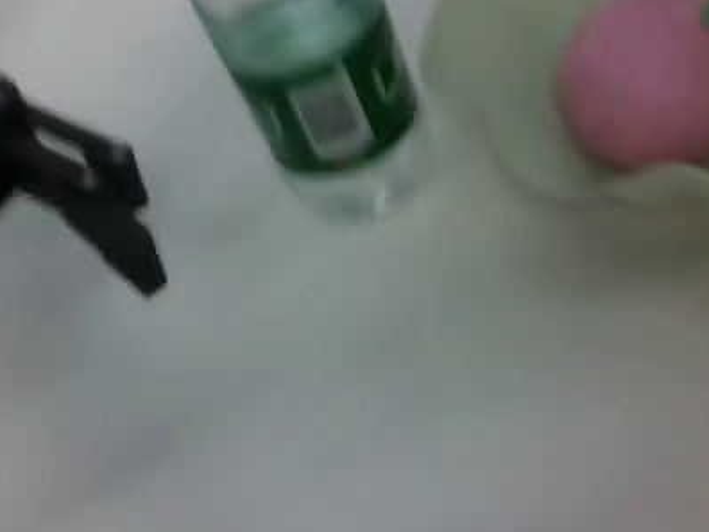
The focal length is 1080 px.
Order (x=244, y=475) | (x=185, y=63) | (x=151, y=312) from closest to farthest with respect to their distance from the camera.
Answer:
(x=244, y=475)
(x=151, y=312)
(x=185, y=63)

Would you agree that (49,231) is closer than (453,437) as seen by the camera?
No

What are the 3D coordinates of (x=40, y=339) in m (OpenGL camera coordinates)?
(-0.122, -0.029, -0.421)

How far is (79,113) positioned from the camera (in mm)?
505

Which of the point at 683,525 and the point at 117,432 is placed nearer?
the point at 683,525

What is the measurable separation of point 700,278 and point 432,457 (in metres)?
0.104

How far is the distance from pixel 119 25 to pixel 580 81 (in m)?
0.272

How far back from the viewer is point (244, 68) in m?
0.355

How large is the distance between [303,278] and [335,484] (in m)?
0.088

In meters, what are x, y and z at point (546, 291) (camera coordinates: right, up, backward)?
(0.065, -0.008, -0.365)

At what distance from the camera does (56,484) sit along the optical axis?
0.375 m

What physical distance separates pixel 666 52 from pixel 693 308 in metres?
0.080

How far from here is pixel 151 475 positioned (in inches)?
14.37

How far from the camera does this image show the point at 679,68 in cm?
34.0

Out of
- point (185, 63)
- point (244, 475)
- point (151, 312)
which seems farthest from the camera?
point (185, 63)

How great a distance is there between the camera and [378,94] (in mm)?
368

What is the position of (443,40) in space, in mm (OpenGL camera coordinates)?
(31, 79, -382)

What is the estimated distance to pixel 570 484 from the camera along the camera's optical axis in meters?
0.320

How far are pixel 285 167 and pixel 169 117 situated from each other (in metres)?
0.107

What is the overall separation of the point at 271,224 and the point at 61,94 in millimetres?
158

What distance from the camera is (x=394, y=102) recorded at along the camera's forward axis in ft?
1.233

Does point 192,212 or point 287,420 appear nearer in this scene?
point 287,420

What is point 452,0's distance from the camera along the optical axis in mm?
393
